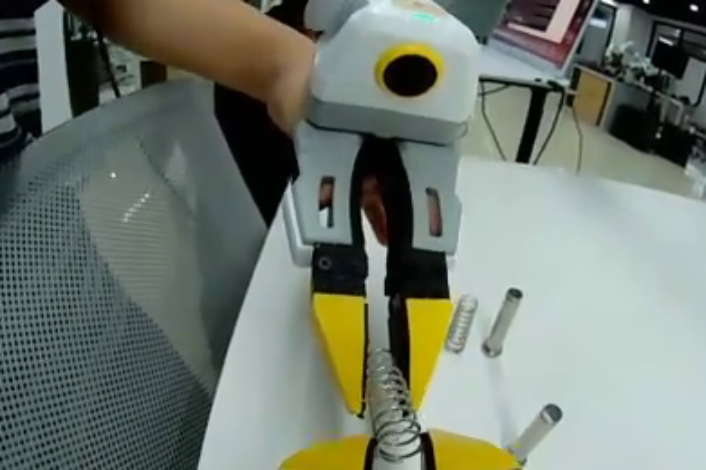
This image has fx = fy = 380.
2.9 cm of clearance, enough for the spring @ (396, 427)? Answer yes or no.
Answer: Yes.
